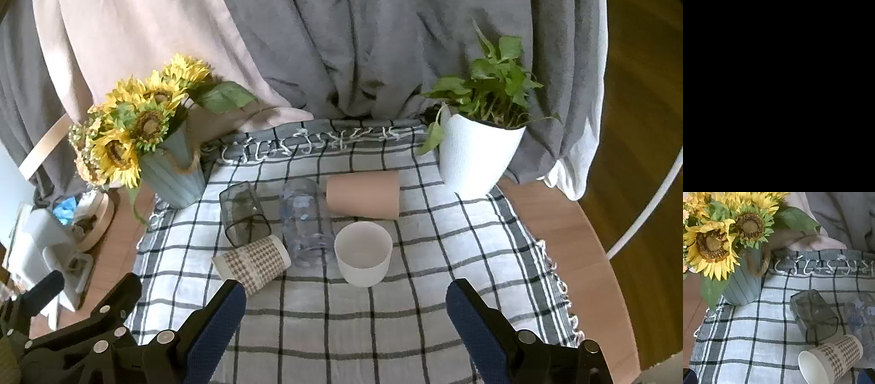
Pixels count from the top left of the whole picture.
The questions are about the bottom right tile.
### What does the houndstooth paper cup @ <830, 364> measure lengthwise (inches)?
4.1 inches

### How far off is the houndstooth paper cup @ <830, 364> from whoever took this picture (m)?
0.255 meters

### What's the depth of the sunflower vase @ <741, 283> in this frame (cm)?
38.7 centimeters

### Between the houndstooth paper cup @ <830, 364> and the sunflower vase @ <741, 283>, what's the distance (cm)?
23.6 centimeters

